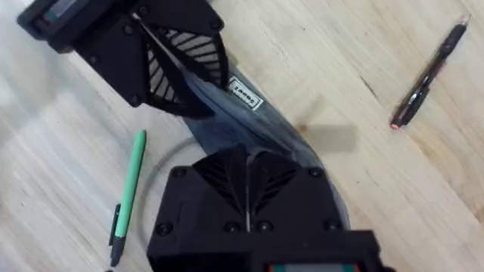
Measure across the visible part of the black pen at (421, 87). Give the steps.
Real size ≈ 14.9 cm
Opposite edges: (394, 128), (469, 18)
Size in pixels = √((469 − 394)² + (128 − 18)²) = 133 px
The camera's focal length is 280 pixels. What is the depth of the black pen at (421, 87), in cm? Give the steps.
Depth = focal length × real size / size in pixels = 280 × 14.9 / 133 = 31.4 cm
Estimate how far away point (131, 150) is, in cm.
29.4
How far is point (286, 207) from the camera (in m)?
0.12
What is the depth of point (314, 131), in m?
0.30
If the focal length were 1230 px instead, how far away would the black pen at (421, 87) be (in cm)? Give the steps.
Depth = focal length × real size / size in pixels = 1230 × 14.9 / 133 = 137.8 cm
